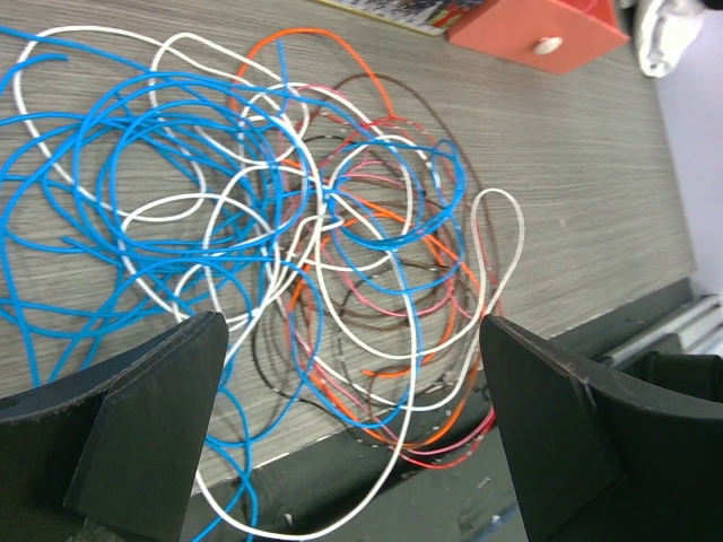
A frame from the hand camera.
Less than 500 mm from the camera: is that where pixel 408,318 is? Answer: yes
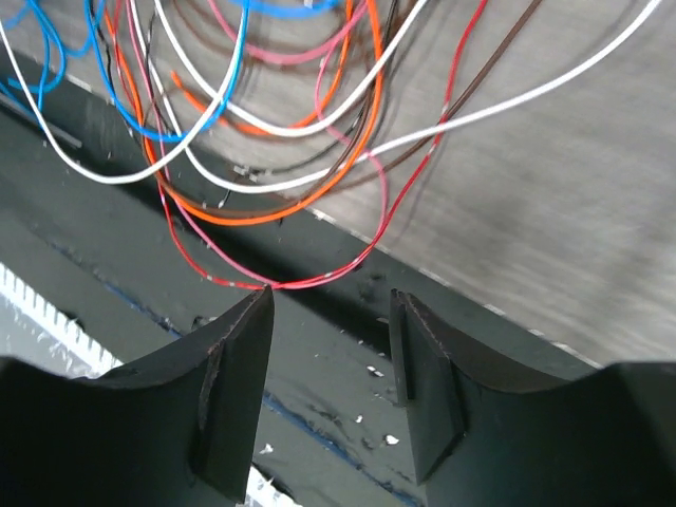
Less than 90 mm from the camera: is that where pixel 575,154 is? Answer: no
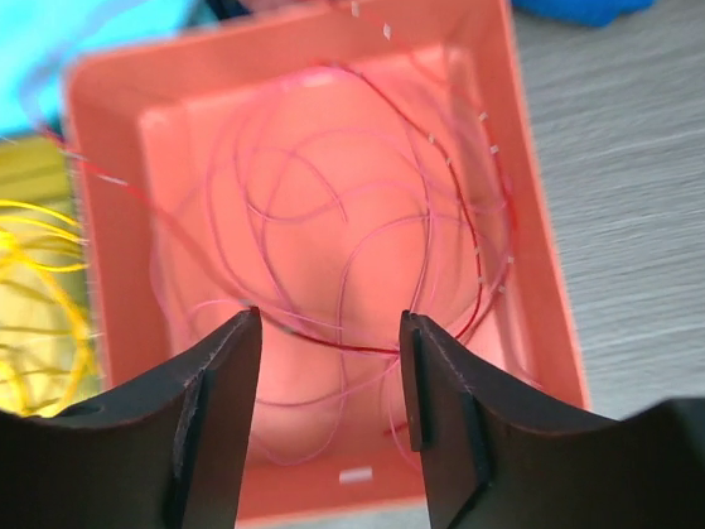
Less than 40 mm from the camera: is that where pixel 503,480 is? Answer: no
